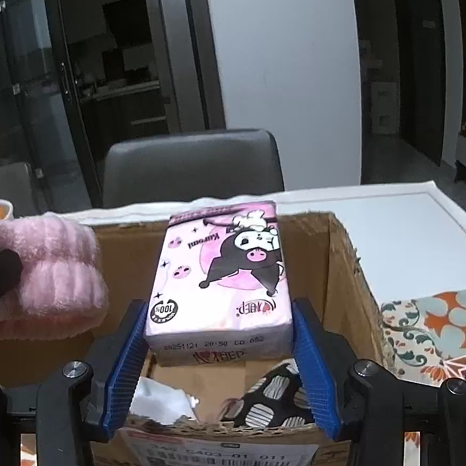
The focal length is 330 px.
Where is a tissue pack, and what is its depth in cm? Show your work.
Position in the image: (220, 298)
Opposite edges: (152, 289), (286, 278)
Apparent span = sqrt((286 - 152)**2 + (289 - 278)**2) = 134 px
Actual span ~ 4.9 cm
Distance from the camera = focal length * actual span / apparent span = 330 * 4.9 / 134 = 12.1 cm
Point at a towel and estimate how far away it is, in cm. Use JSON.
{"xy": [59, 298], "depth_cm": 13.8}
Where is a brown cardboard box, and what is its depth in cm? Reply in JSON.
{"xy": [324, 271], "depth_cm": 22.4}
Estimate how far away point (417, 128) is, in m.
2.665
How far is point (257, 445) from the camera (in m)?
0.093
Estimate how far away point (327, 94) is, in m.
1.226
